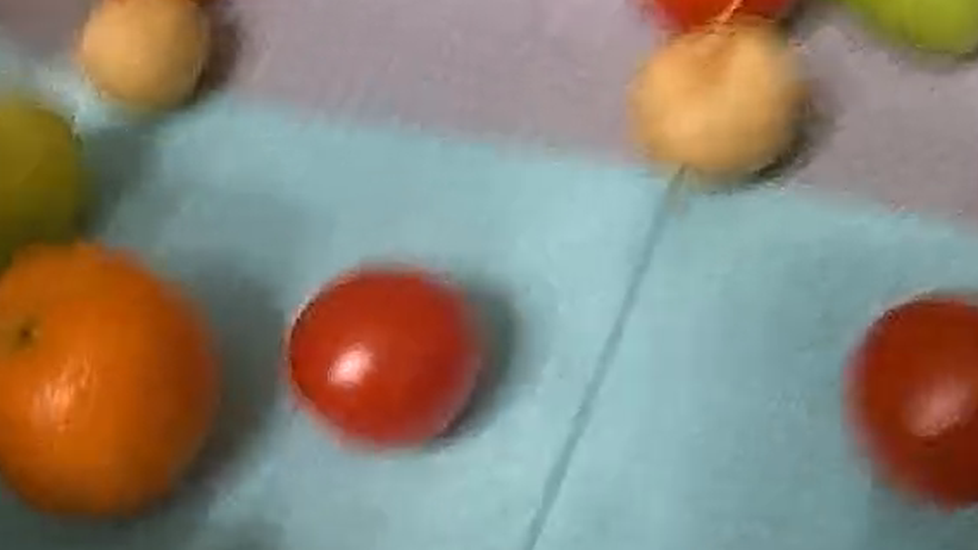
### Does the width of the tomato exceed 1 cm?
Yes

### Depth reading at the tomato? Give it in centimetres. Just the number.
14.6

